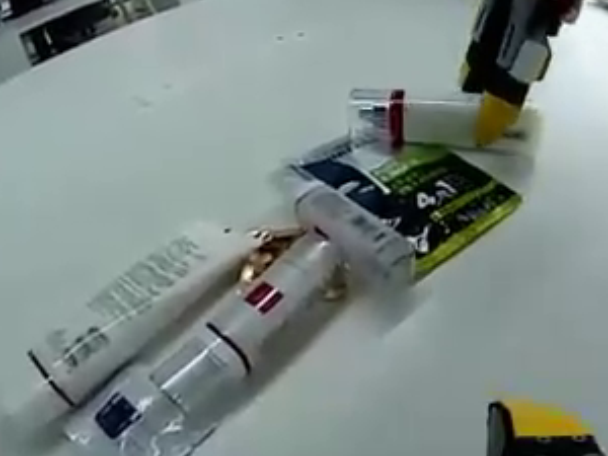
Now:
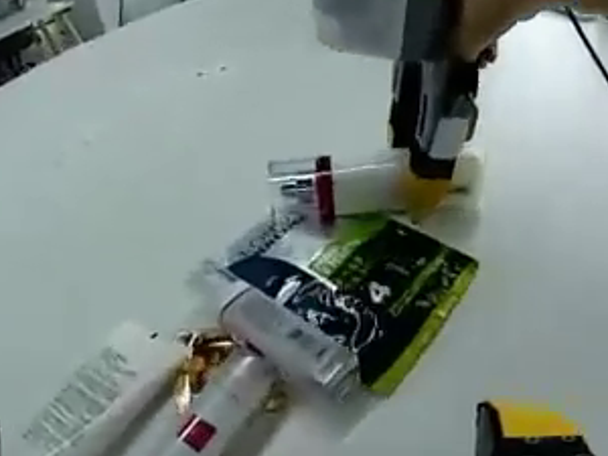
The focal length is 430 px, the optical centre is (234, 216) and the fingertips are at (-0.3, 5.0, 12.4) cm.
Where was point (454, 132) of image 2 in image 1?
[534, 57]
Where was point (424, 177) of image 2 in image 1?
[498, 96]
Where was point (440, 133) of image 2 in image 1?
[522, 53]
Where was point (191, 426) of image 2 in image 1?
[260, 292]
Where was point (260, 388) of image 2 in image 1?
[325, 268]
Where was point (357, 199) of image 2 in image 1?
[424, 130]
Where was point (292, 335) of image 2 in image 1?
[356, 222]
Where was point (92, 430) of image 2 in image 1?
[159, 302]
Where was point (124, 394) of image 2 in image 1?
[193, 273]
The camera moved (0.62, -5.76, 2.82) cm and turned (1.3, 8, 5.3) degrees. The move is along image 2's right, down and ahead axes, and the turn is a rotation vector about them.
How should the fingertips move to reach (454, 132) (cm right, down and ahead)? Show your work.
Match in image 1: (534, 57)
Lens distortion: too large to triangulate
Depth ≈ 22.9 cm
Right of the camera ≈ 13.1 cm
Down from the camera ≈ -5.0 cm
Offset = (right, down, depth) − fingertips = (13.1, -5.0, 22.9) − (-0.3, 5.0, 12.4) = (13.4, -10.0, 10.5) cm
Between the fingers? no
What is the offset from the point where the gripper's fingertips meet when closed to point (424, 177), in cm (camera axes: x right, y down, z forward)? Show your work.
Match in image 1: (498, 96)
Lens distortion: too large to triangulate
Depth ≈ 25.9 cm
Right of the camera ≈ 12.3 cm
Down from the camera ≈ -2.5 cm
Offset = (right, down, depth) − fingertips = (12.3, -2.5, 25.9) − (-0.3, 5.0, 12.4) = (12.6, -7.5, 13.5) cm
Between the fingers? no
